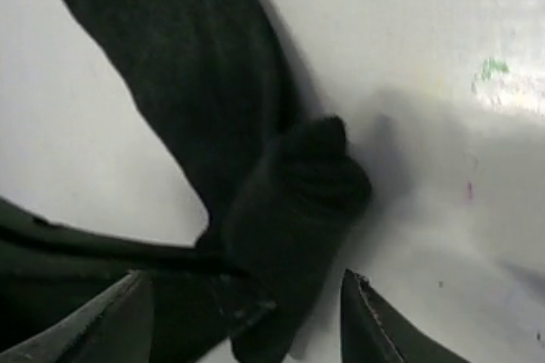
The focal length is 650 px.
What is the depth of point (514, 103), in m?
0.139
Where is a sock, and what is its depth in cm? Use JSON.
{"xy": [303, 200], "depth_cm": 17.5}
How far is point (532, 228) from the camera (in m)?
0.144
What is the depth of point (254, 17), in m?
0.198
